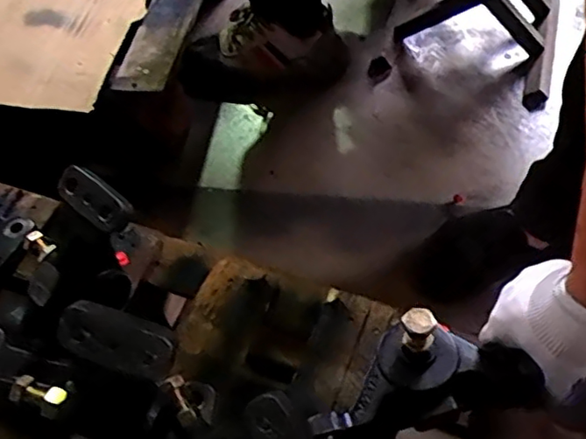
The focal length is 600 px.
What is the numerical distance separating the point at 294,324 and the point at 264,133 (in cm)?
38.9

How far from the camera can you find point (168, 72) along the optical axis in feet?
2.66

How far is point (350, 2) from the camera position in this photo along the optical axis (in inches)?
42.84

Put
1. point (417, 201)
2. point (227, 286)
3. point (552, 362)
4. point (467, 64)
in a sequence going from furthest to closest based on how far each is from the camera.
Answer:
point (467, 64), point (417, 201), point (227, 286), point (552, 362)

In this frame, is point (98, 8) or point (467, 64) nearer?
point (98, 8)

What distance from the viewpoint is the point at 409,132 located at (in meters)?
0.92

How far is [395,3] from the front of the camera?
107.0cm

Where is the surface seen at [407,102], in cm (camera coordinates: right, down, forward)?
(18.2, -18.5, 95.5)

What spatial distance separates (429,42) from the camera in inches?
40.18

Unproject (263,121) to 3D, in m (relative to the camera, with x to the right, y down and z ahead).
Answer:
(-0.047, -0.155, 0.946)

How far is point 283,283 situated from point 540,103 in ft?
1.78

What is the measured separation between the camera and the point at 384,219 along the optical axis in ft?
2.75

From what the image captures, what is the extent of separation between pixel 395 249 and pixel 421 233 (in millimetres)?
44

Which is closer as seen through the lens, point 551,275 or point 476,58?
point 551,275

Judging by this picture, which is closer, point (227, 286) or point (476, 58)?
point (227, 286)

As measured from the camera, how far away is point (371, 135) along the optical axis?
36.42 inches

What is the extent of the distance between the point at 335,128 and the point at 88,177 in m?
0.44

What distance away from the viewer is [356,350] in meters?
0.61

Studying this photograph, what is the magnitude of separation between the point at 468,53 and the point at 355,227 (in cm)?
40.8

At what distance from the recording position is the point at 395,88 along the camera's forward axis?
97.1cm

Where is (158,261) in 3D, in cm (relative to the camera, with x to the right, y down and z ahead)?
(-15.4, 4.8, 68.6)

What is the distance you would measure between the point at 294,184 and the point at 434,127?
0.774ft

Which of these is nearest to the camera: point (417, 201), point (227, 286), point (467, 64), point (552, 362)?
point (552, 362)
